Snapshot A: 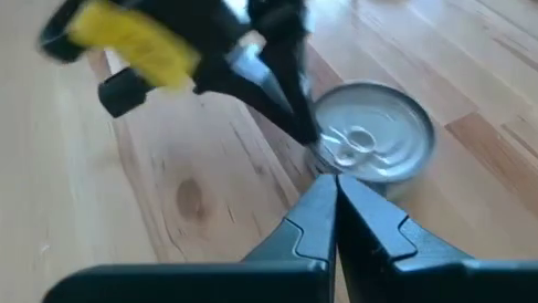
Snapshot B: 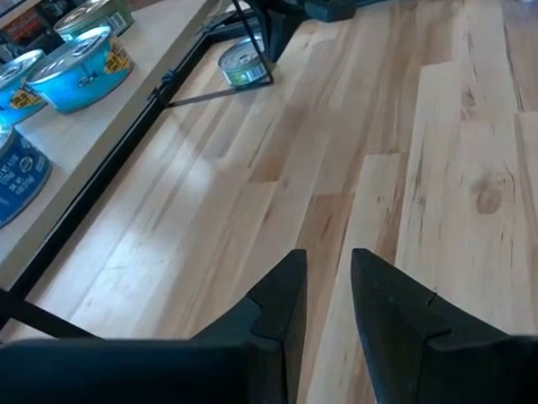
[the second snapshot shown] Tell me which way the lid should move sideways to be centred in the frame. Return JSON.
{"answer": "right"}
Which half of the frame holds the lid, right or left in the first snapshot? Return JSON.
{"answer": "right"}
